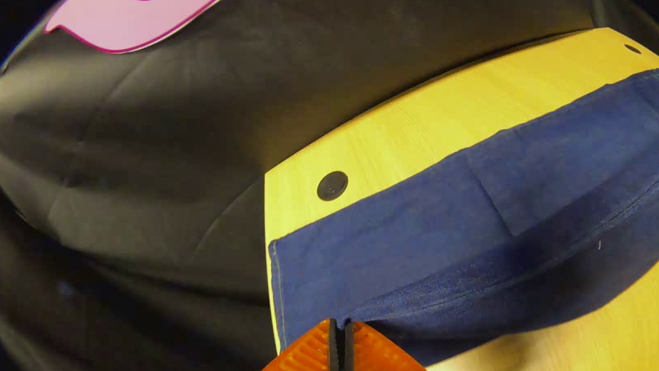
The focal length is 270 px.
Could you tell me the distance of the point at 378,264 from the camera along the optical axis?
274 millimetres

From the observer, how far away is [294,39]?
30.2 centimetres

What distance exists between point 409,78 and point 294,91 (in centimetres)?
19.1

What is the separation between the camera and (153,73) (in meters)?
0.271

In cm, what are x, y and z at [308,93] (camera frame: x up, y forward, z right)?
(16.2, 38.2, -3.4)

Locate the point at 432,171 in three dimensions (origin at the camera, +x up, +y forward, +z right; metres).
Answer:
(0.022, 0.301, 0.125)

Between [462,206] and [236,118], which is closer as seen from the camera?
[462,206]

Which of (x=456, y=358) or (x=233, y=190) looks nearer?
(x=456, y=358)

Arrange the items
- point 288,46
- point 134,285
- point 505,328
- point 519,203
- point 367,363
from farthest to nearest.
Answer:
point 134,285
point 288,46
point 519,203
point 505,328
point 367,363

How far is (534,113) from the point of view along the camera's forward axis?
0.851ft

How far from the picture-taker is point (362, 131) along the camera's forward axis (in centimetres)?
42.8

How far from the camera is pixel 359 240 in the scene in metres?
0.307

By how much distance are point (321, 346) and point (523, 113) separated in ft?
1.233

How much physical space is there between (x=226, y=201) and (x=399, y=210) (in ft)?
1.265

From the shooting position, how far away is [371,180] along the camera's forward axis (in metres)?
0.360

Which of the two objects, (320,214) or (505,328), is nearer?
(505,328)

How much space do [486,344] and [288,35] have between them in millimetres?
451

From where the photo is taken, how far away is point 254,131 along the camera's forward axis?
0.421 meters

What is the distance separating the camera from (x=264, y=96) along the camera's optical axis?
365mm

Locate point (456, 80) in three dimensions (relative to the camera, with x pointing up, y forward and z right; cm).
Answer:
(20.8, 37.1, 20.9)

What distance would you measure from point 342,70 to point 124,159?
0.398 metres

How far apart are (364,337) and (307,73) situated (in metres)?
0.368

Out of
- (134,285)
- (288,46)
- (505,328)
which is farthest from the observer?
(134,285)
